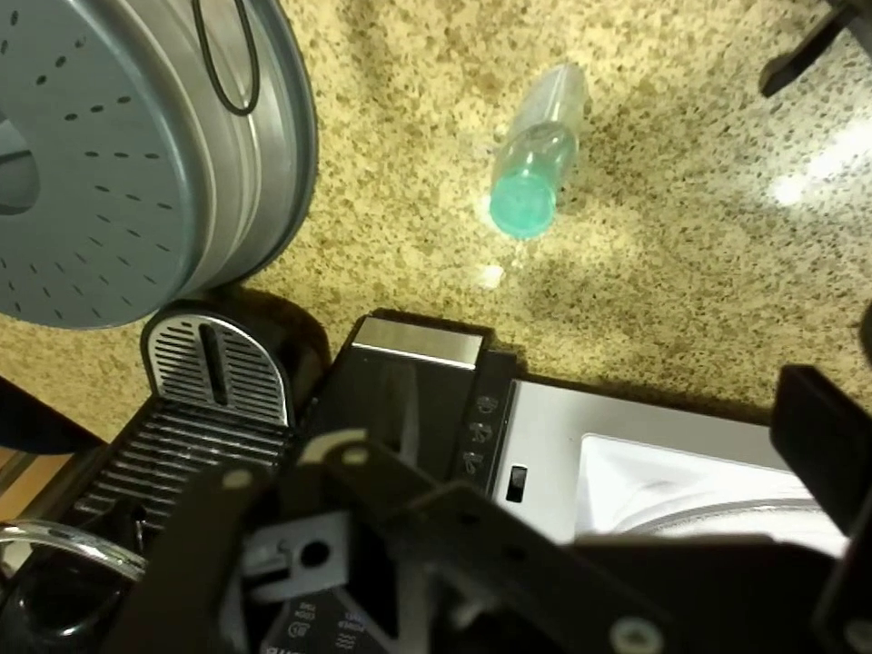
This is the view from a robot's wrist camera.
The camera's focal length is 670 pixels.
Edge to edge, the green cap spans 0.02 m.
